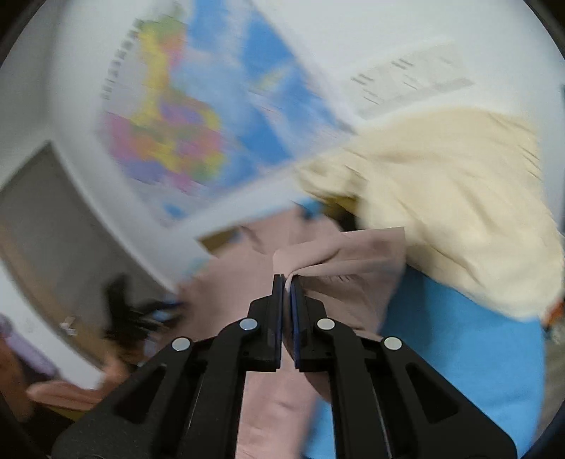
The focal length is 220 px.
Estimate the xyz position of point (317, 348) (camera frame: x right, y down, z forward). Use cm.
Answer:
(1.1, 4.0, 6.6)

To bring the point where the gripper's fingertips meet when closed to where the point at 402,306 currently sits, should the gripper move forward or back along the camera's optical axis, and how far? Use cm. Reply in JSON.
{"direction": "forward", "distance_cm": 12.2}

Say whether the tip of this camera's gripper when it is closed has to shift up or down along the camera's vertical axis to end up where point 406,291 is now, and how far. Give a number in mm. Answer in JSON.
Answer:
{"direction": "down", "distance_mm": 50}

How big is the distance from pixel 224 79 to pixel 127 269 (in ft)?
4.877

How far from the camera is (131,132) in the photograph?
0.576 meters

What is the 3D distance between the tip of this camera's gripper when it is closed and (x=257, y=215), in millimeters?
529

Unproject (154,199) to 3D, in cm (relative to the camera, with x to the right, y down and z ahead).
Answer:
(-55.0, -13.3, 79.5)

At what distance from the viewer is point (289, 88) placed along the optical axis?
1.206ft

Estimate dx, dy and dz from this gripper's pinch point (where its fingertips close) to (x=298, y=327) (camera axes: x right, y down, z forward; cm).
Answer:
(0.4, 0.0, -5.4)

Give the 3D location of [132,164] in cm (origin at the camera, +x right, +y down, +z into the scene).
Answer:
(-61.7, -27.2, 69.1)

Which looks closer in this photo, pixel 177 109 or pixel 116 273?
pixel 177 109

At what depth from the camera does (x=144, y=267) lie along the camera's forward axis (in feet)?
4.545

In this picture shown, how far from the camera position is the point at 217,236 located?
75.8 cm

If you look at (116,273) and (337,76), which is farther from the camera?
(116,273)

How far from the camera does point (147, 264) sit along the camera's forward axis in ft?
4.560

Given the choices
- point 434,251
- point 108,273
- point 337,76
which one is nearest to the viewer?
point 434,251

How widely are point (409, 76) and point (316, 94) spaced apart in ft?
0.624

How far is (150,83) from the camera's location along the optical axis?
0.427m

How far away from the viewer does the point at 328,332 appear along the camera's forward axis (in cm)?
6.8

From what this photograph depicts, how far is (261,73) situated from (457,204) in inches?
16.46

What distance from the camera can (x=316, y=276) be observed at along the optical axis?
122 millimetres

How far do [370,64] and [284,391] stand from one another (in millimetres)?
541

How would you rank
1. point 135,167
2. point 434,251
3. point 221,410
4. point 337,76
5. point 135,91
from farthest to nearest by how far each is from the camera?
point 135,167, point 135,91, point 337,76, point 434,251, point 221,410

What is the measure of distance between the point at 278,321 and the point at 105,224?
172.0 centimetres

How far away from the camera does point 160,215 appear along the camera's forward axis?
864 millimetres

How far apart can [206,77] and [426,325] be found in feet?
2.069
